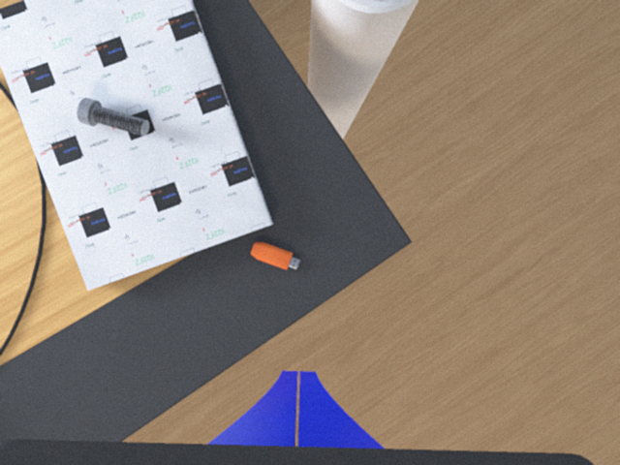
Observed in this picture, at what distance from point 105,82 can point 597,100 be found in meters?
1.334

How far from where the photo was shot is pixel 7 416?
337 mm

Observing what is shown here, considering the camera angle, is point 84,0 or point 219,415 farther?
point 219,415

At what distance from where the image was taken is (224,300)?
337mm

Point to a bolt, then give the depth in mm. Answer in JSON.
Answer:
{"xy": [109, 117], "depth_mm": 299}

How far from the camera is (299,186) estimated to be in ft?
1.096

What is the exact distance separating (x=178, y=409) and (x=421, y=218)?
0.878m

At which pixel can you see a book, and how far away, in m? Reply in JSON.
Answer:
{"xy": [113, 170], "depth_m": 0.316}

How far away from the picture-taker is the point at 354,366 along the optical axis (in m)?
1.223

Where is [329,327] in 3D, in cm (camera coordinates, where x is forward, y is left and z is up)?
(121.7, -5.6, -27.1)

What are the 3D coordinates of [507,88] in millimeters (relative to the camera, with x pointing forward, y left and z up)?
(1197, -552, 403)

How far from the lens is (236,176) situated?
317mm

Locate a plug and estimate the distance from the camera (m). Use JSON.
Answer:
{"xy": [274, 256], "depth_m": 0.329}

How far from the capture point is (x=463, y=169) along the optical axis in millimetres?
1204

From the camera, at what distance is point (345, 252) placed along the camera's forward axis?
1.105 ft

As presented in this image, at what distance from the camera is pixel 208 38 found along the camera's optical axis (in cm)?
32.8

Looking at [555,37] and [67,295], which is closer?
[67,295]

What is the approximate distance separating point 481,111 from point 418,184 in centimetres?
27.0

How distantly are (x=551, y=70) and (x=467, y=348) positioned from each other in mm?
818

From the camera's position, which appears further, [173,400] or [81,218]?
[173,400]
